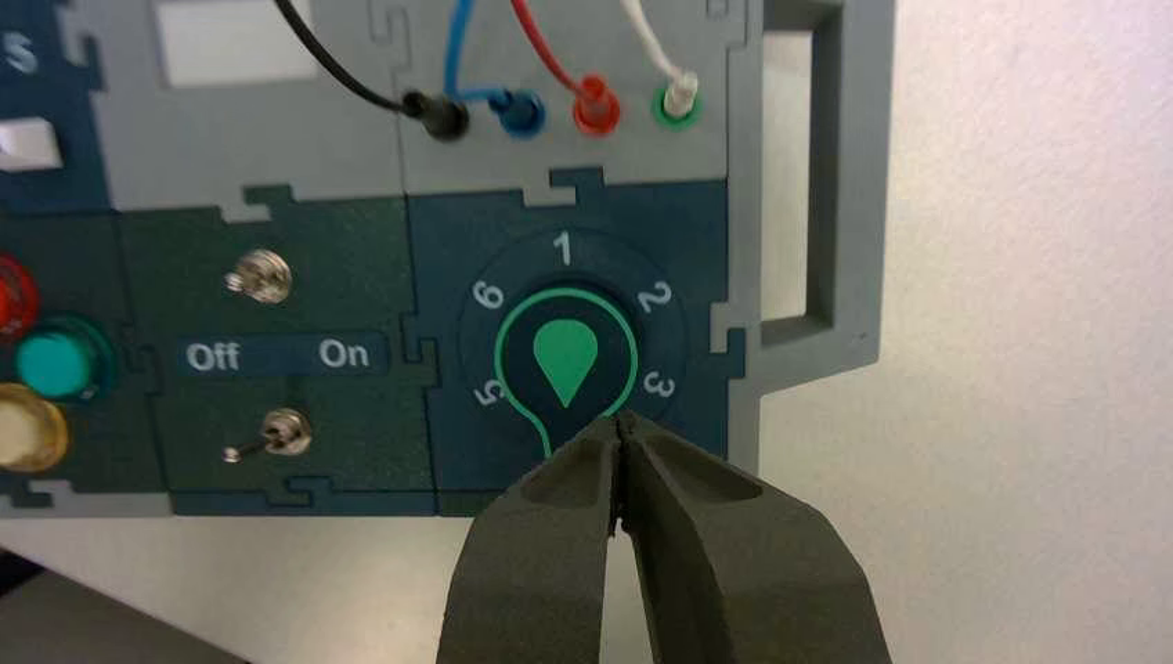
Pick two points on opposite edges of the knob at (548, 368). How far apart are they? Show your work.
Physical size ≈ 4.2 cm
Opposite edges: (505, 396), (628, 318)
Apparent size = √((628 − 505)² + (396 − 318)²) = 146 px
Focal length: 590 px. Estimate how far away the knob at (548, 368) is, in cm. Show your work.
Depth = focal length × physical size / apparent size = 590 × 4.2 / 146 = 17.0 cm
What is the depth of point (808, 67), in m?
0.253
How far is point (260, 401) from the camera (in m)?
0.201
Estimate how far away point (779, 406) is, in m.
0.278
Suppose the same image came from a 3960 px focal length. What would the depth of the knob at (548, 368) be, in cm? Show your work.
Depth = focal length × physical size / apparent size = 3960 × 4.2 / 146 = 113.9 cm
